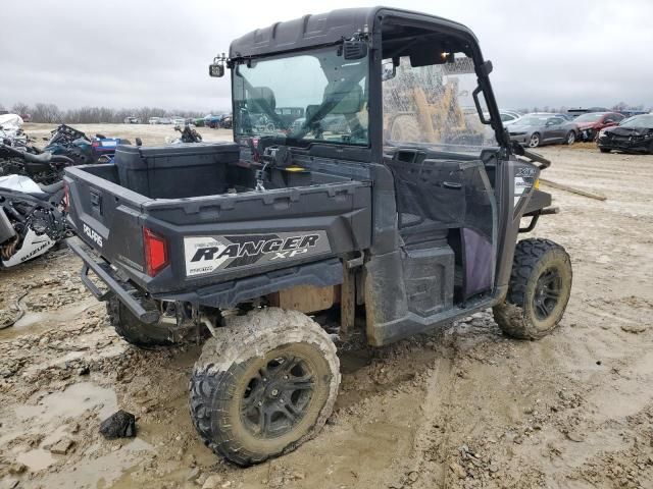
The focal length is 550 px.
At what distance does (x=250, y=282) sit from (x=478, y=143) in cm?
202

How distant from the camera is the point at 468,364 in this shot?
3916 millimetres

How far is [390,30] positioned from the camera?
129 inches

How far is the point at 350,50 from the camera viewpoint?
272cm

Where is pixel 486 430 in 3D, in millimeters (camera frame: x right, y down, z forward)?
(918, 1071, 3137)

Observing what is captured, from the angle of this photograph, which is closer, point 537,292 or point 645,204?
point 537,292

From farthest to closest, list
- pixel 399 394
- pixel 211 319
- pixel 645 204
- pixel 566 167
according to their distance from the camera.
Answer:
pixel 566 167 → pixel 645 204 → pixel 399 394 → pixel 211 319

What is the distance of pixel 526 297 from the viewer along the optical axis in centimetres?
406

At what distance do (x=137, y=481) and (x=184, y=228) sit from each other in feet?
4.42

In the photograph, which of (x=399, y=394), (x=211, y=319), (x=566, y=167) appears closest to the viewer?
(x=211, y=319)

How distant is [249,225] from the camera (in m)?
2.56

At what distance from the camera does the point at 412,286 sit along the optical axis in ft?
11.1

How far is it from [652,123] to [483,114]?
15487mm

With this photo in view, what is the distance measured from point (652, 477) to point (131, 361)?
3.29 metres

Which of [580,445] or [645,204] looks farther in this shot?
[645,204]

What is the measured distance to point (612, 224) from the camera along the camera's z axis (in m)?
8.03

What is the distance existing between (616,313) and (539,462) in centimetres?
248

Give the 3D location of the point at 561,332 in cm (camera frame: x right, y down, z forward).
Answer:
(191, 72, 444)

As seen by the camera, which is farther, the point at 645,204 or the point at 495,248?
the point at 645,204

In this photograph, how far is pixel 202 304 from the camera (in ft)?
8.45

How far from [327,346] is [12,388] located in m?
2.22

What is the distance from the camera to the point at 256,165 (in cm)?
379

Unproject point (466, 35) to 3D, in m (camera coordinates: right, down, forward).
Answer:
(0.86, -1.28, 3.33)
